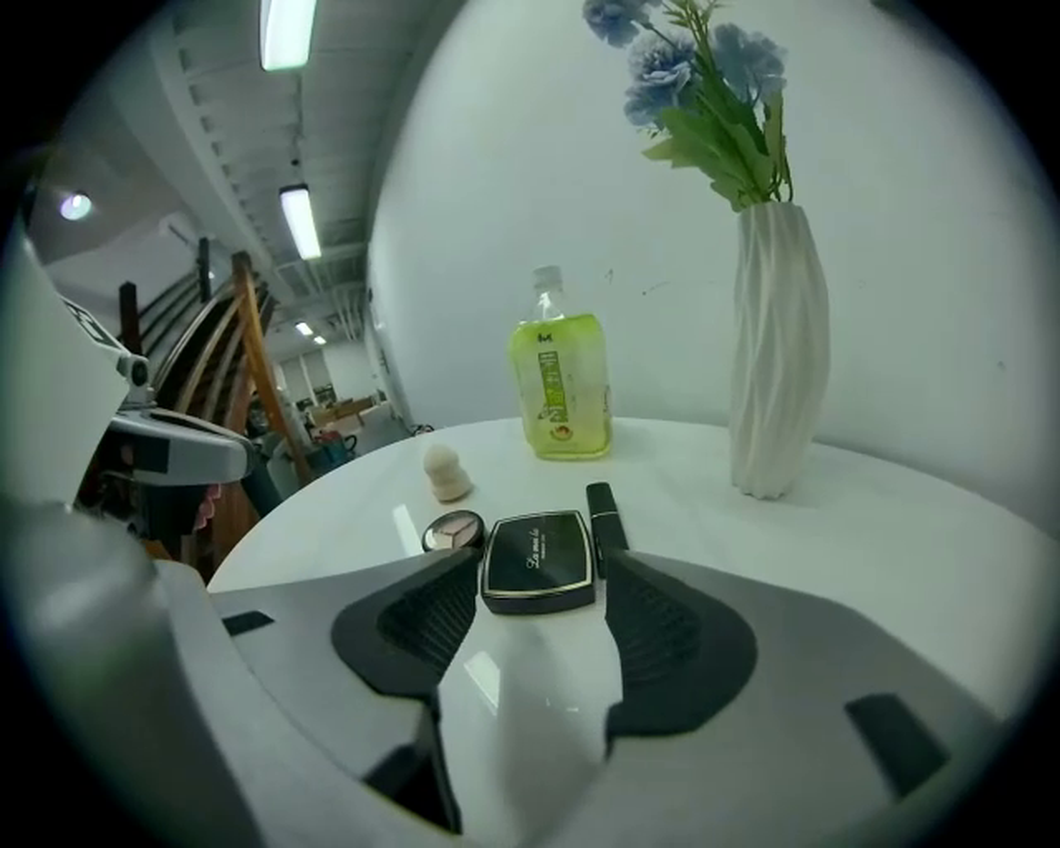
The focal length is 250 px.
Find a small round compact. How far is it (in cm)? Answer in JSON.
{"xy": [461, 529], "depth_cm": 18.2}
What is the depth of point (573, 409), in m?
0.25
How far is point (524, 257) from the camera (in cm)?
47.7
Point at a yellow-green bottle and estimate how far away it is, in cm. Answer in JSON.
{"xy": [557, 351], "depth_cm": 23.0}
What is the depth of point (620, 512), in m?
0.19
